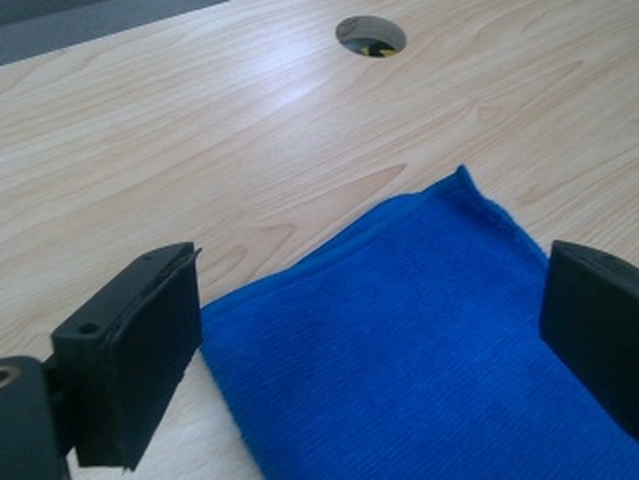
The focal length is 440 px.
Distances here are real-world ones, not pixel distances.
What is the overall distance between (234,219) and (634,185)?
221 millimetres

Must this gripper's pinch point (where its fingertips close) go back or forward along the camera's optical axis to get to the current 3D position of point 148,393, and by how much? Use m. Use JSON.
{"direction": "back", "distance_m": 0.041}

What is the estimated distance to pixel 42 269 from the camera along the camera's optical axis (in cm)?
18.6

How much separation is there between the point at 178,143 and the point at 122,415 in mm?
190

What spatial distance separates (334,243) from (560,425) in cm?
11.5

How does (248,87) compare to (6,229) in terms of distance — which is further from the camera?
(248,87)

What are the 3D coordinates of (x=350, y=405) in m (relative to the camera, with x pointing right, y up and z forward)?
(0.012, -0.062, 0.163)

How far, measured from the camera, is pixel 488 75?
11.23 inches

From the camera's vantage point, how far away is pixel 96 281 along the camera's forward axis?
0.185 m

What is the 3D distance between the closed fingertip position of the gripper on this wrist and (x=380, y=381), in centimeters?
7.4

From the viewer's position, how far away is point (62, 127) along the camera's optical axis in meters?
0.232

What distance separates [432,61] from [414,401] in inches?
8.77

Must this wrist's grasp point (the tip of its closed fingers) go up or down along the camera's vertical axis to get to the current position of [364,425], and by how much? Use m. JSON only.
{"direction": "down", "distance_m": 0.061}

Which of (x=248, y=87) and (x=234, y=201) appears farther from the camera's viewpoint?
(x=248, y=87)

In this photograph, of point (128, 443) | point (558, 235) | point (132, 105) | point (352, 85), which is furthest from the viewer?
point (352, 85)

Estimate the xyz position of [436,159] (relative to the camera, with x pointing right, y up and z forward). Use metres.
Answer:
(0.065, 0.045, 0.239)

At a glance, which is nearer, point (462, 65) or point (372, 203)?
point (372, 203)

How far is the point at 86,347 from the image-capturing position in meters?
0.061

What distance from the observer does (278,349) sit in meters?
0.166

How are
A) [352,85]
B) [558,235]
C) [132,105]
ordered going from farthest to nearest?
[352,85], [132,105], [558,235]

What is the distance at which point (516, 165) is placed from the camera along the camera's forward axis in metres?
0.241

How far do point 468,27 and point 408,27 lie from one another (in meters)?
0.046

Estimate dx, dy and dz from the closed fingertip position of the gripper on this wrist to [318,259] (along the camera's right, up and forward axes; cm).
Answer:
(-1.1, -0.1, 7.7)

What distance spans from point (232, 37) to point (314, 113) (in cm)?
8.8

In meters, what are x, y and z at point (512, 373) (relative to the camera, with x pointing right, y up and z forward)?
(0.078, -0.054, 0.174)

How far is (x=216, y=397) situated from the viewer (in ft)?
0.534

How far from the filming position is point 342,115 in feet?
0.830
